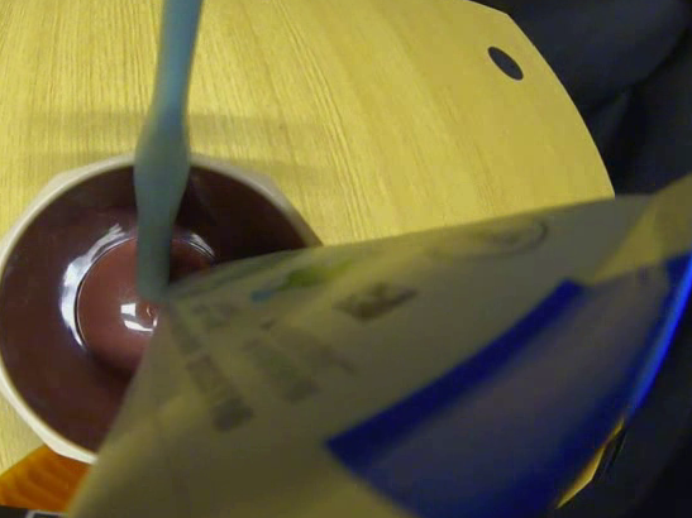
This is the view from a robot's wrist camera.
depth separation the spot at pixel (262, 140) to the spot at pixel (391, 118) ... 63 mm
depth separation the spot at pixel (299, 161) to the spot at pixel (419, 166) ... 56 mm
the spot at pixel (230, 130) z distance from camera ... 283 mm
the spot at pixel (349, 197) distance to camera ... 320 mm
